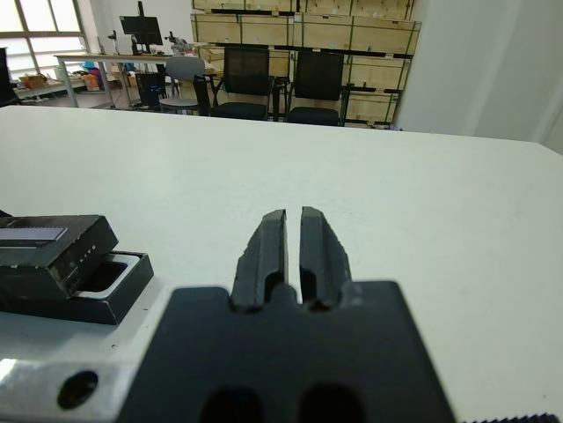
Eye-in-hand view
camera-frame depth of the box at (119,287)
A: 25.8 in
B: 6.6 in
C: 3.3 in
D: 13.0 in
B

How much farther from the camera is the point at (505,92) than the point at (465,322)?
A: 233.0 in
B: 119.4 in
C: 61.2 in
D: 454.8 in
C

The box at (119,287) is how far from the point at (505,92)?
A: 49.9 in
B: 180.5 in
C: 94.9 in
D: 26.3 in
C

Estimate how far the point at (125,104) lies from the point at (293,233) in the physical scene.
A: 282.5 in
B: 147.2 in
B

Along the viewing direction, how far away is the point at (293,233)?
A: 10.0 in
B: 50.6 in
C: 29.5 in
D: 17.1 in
A

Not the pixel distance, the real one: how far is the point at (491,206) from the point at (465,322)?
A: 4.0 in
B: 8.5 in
B

